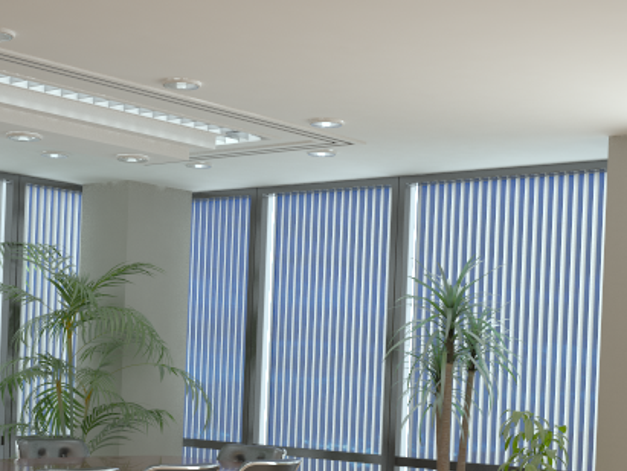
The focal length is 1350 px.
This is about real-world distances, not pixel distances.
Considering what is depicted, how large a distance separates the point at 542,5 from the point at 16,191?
6.67m

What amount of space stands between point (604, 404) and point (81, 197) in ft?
18.2

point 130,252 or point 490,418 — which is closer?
point 490,418

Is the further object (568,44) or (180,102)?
(180,102)

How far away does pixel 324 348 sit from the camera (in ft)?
37.7

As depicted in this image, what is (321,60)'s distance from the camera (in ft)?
23.2

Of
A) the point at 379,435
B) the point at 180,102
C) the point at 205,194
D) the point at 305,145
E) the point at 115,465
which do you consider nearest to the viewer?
the point at 180,102

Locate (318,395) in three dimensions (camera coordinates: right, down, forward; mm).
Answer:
(40, 1375, 11480)

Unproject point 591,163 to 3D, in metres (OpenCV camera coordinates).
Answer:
(2.01, -0.50, 9.96)

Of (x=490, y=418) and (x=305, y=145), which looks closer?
(x=305, y=145)

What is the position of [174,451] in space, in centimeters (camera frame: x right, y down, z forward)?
(-126, 196, 1204)

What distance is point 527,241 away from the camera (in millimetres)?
10390

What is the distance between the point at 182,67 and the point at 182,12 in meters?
1.12

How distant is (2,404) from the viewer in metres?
11.4

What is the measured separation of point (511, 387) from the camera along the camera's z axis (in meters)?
9.71

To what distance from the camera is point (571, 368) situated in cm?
1004

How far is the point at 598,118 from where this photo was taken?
8374 mm

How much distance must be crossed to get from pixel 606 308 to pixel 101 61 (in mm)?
3688

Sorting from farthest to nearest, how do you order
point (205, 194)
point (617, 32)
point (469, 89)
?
point (205, 194) > point (469, 89) > point (617, 32)

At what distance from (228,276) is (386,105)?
14.4 feet

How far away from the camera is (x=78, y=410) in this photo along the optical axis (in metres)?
11.3

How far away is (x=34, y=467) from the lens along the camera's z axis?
8497 millimetres

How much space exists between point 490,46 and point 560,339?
389cm
